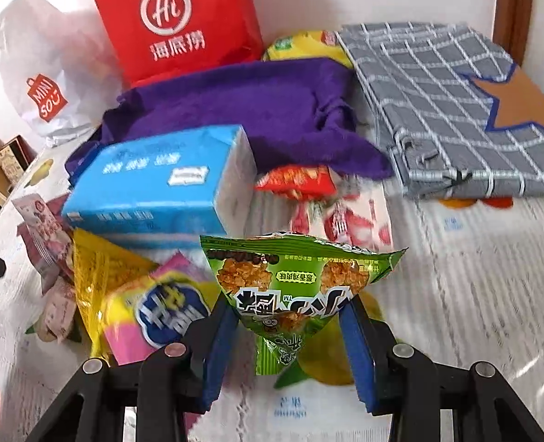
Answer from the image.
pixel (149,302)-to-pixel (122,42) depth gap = 23.2 cm
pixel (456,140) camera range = 19.9 cm
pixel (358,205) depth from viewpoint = 19.3 cm
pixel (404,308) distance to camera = 15.5 cm
